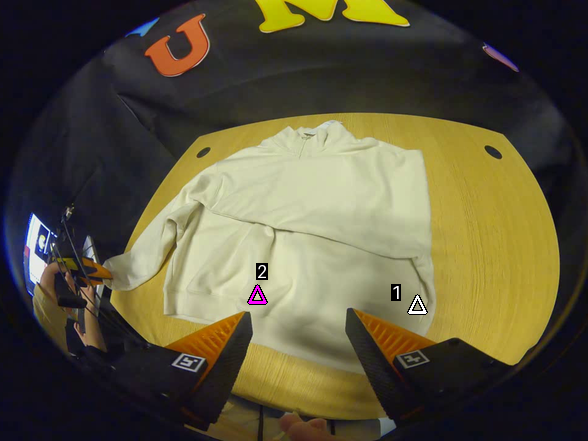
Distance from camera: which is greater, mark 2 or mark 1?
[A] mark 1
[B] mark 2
B
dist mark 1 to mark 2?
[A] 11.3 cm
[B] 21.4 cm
B
